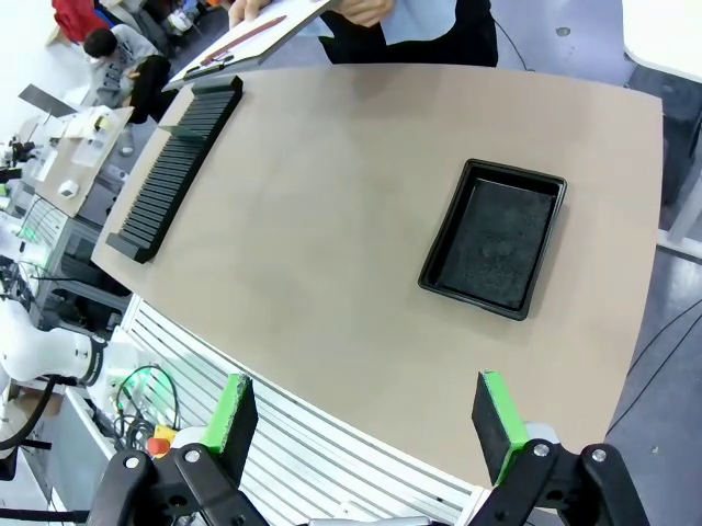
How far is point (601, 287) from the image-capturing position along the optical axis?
0.405 metres

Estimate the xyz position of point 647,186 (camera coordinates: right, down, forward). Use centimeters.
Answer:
(38.9, -11.0, 40.9)

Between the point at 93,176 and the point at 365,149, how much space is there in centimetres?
145.4

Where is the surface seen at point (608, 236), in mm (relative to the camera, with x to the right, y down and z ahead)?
(318, -42, 418)

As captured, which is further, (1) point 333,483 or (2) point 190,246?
(2) point 190,246

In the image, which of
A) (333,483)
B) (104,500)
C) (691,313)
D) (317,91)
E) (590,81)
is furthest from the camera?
(691,313)

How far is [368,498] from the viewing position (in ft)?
1.890

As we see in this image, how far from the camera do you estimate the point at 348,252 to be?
1.887 feet

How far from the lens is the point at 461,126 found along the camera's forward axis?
22.12 inches

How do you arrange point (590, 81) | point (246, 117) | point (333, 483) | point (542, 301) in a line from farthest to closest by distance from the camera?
point (246, 117), point (333, 483), point (590, 81), point (542, 301)

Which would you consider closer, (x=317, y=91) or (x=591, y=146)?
(x=591, y=146)

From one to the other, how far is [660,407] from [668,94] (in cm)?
95.2

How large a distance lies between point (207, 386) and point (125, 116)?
1.501 meters

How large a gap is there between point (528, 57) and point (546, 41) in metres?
0.172

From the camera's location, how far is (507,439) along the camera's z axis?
9.5cm

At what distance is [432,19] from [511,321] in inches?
20.80

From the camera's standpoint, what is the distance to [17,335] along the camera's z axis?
1.946 feet

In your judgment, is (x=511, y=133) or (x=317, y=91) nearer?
(x=511, y=133)

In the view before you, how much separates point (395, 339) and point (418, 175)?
0.241m

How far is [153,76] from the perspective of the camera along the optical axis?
190.8 cm

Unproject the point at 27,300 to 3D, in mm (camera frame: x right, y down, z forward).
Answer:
(-1570, 149, 1447)

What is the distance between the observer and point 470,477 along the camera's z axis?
1.318 ft

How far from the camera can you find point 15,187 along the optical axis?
235.3 centimetres
